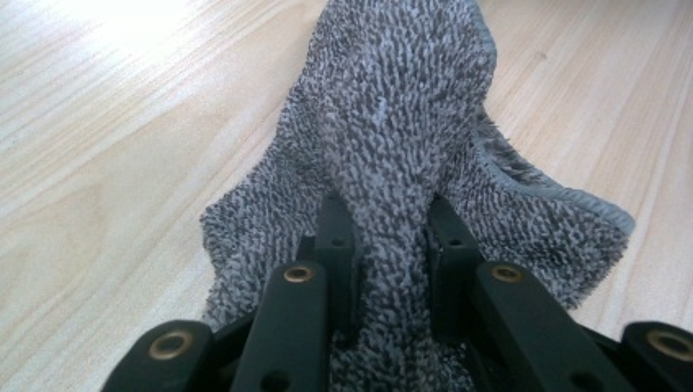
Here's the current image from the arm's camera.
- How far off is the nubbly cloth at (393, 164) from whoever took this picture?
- 86 mm
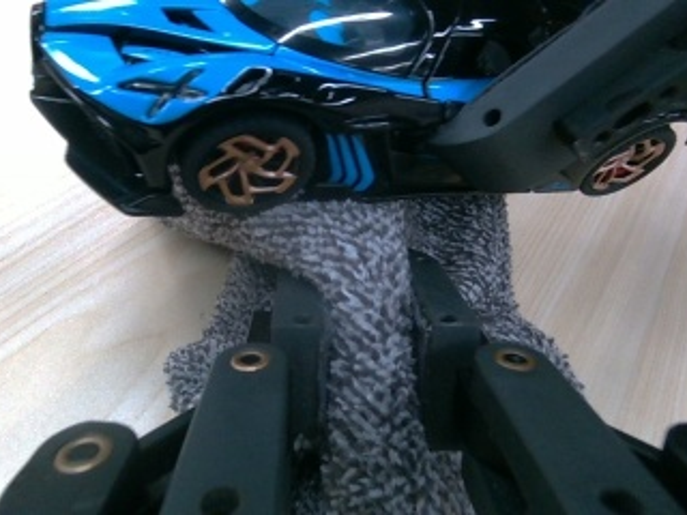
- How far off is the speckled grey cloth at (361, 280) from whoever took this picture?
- 75 mm
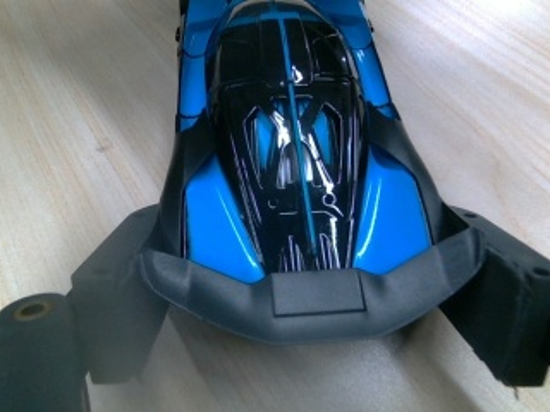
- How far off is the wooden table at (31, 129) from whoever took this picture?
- 134 mm
